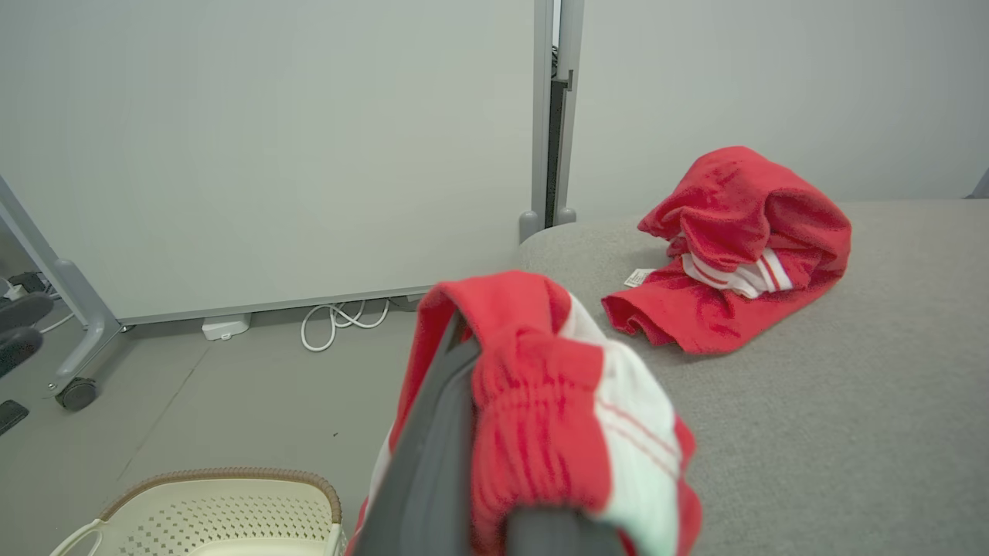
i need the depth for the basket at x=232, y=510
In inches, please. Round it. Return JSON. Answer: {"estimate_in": 18}
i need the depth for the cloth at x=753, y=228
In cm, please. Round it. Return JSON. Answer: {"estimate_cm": 26}
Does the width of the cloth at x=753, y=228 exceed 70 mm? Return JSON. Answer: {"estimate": true}
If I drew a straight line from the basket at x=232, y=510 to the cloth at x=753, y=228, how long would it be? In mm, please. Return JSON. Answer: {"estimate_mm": 649}
